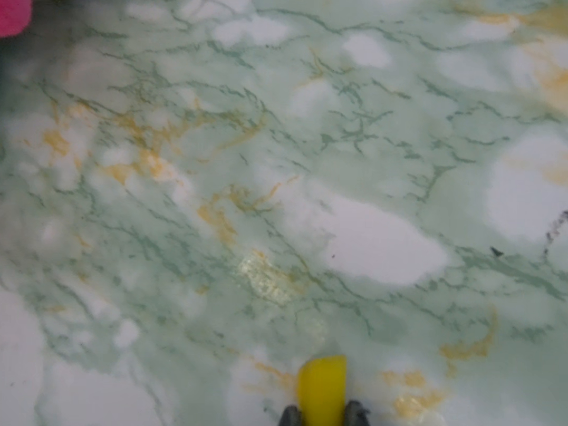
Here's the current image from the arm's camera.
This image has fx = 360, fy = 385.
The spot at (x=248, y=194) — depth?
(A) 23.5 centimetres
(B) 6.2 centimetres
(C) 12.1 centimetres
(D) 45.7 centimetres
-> C
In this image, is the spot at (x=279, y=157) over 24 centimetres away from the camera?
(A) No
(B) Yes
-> A
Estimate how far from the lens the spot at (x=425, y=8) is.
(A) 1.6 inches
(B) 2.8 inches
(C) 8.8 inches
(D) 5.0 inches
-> D
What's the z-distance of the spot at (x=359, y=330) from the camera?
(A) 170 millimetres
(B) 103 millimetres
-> B
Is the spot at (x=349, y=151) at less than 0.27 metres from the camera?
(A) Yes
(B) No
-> A
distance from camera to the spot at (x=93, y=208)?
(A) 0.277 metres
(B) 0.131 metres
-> B
